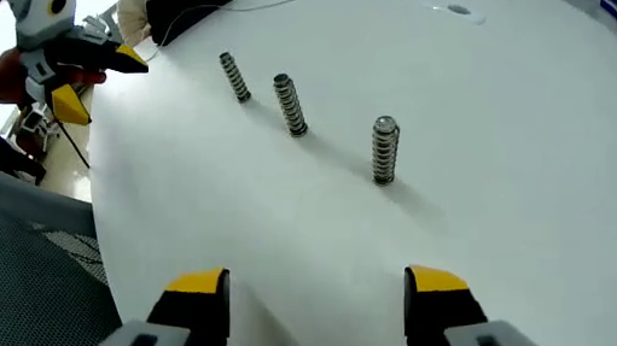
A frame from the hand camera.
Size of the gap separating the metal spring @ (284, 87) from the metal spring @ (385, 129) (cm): 7 centimetres
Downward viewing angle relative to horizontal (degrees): 56°
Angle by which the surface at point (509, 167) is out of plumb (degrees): 90°
